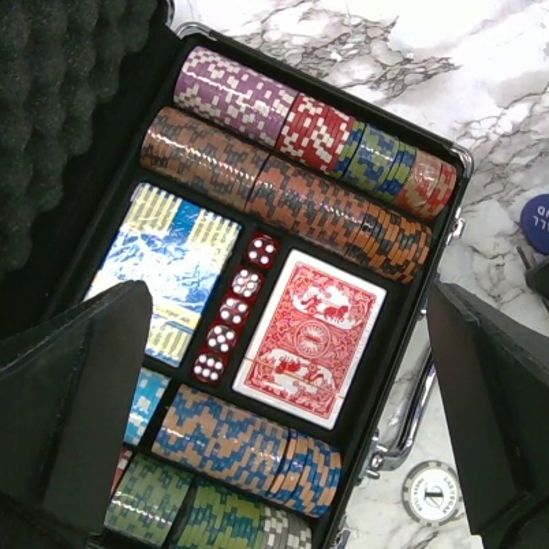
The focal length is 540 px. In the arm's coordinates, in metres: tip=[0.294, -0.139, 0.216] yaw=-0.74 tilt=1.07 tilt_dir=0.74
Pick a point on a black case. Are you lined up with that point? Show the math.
Black case: pixel (75, 234)
Going straight down, the gripper lands at: (252, 314)
Error right in the picture ≈ -0.101 m
Error up in the picture ≈ 0.044 m
Picture right, in the arm's axes = (cos(yaw), sin(yaw)) = (cos(-0.74), sin(-0.74)) = (0.738, -0.674)
Picture up, in the arm's axes = (-sin(yaw), cos(yaw)) = (0.674, 0.738)
Move = error right × picture right + error up × picture up = -0.101 × (0.738, -0.674) + 0.044 × (0.674, 0.738) = (-0.045, 0.101) m
Goal = tip + move = (0.294, -0.139) + (-0.045, 0.101) = (0.249, -0.038) m
Distance to move = √((-0.045)² + 0.101²) = 0.111 m
Lined up (within 0.02 m)? 0.111 ≥ 0.02, so no
